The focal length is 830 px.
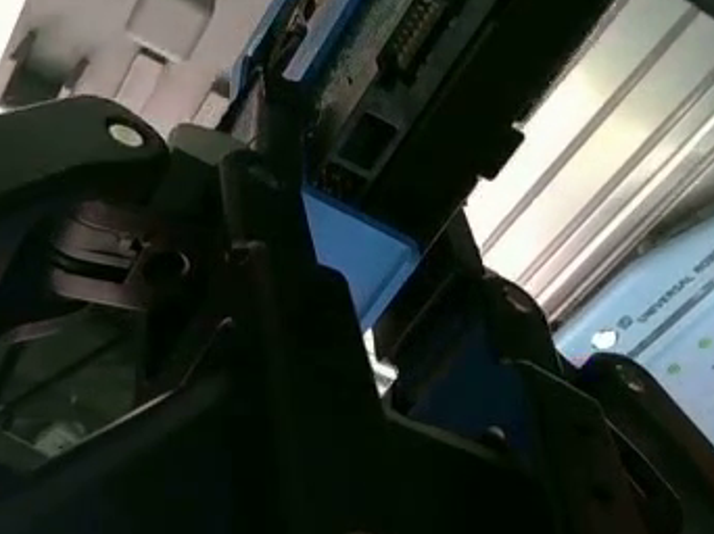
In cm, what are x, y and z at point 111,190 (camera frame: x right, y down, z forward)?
(-3.0, -0.9, 10.0)

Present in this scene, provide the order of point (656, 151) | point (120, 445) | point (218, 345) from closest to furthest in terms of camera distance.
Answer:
1. point (120, 445)
2. point (218, 345)
3. point (656, 151)

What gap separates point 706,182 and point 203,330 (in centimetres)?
52.4

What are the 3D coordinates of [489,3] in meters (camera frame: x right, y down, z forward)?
(0.019, -0.037, 0.116)

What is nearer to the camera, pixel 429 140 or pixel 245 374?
pixel 245 374

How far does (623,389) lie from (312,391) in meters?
0.06

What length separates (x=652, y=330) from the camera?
1.896ft

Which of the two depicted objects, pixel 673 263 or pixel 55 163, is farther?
pixel 673 263

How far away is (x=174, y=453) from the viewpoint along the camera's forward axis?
0.07m

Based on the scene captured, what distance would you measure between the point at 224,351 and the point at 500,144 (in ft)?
0.19

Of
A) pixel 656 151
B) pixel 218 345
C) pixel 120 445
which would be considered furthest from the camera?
pixel 656 151

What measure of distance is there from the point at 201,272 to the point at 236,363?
0.03 meters

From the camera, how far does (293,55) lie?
16.7 centimetres

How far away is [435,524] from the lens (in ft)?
0.26

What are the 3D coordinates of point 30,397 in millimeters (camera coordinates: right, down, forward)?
(-649, 260, 1621)

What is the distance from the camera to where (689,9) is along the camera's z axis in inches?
19.14

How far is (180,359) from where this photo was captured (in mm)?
100

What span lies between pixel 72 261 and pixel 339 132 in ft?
0.15

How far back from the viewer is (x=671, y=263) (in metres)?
0.55

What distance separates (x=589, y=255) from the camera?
58.8cm

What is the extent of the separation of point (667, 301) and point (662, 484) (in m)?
0.48

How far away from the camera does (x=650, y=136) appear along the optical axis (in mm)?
535

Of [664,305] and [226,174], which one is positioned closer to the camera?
[226,174]
